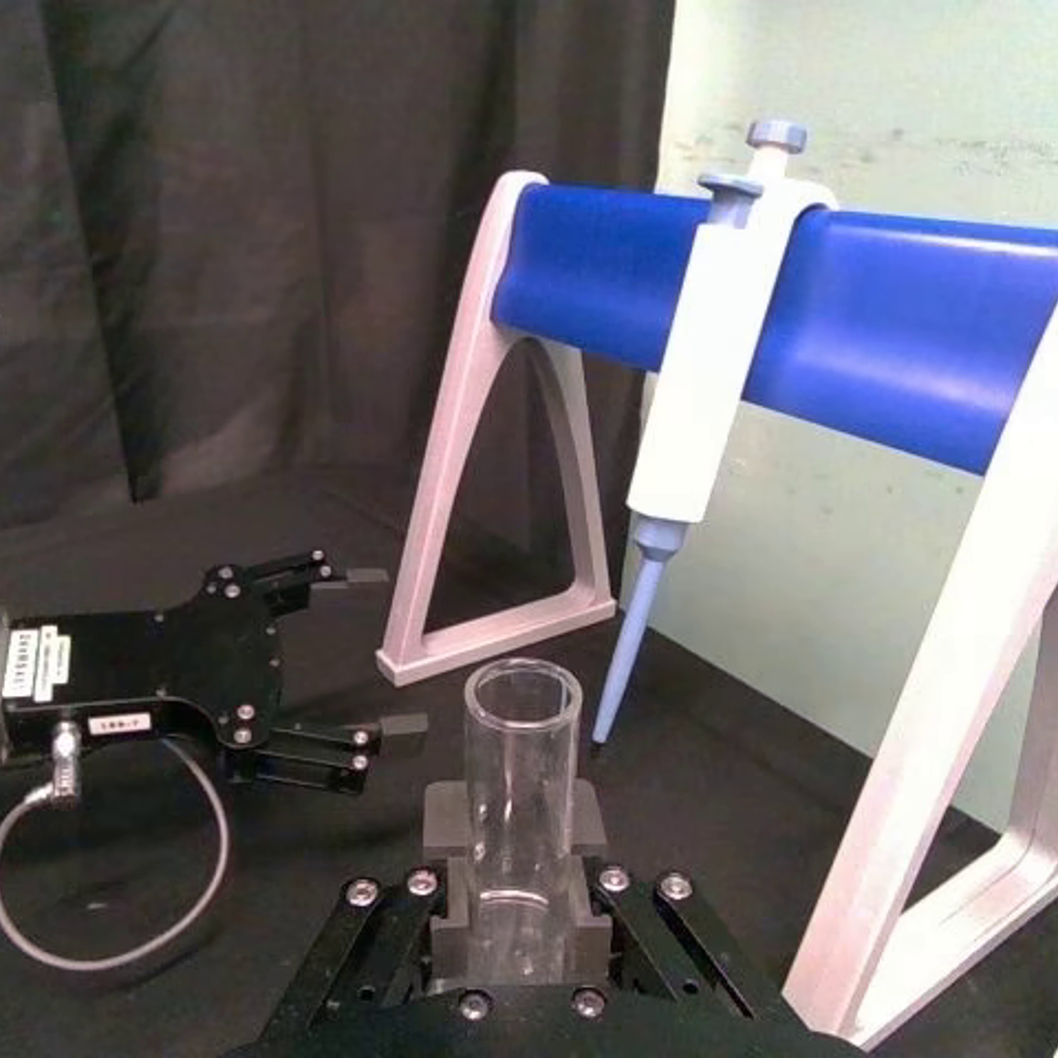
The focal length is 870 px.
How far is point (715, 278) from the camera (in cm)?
28.7
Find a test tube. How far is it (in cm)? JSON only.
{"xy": [521, 699], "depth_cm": 14.2}
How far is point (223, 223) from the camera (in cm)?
68.8
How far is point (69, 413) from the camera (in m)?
0.68
